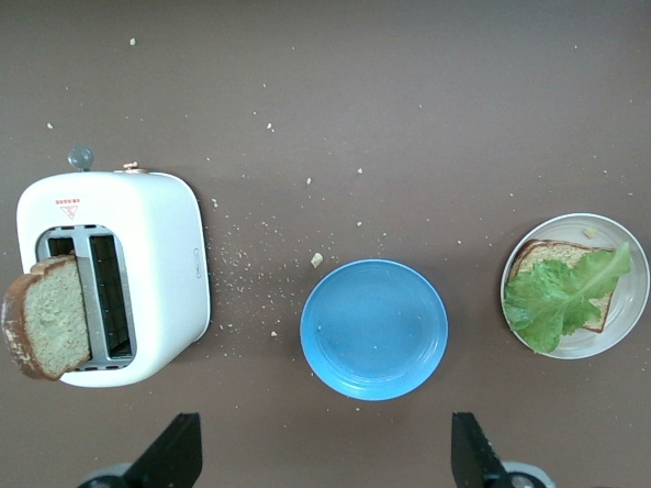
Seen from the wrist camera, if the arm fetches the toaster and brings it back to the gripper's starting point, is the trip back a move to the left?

no

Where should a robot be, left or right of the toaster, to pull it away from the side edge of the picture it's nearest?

right

